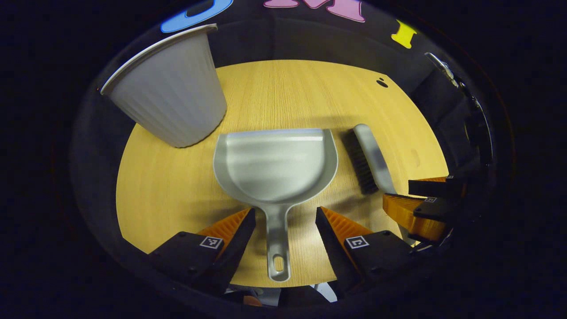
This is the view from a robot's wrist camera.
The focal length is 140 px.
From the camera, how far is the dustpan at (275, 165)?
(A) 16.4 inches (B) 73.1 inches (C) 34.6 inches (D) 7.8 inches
D
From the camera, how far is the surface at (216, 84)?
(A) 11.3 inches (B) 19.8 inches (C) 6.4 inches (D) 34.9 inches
C
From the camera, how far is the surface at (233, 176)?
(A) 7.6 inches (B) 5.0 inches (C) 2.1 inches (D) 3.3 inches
A
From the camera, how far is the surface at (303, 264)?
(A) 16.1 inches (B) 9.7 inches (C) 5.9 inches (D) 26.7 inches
C
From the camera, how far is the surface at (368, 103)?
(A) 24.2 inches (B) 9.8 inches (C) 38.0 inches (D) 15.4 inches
B
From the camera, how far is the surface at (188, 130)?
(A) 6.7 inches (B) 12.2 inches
A
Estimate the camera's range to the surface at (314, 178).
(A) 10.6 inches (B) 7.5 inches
B
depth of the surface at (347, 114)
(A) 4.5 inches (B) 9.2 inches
B
